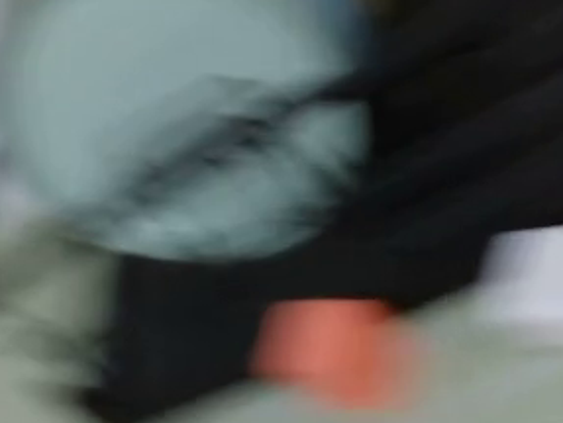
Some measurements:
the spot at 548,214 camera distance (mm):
506
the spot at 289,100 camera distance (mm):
563
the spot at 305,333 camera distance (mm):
538
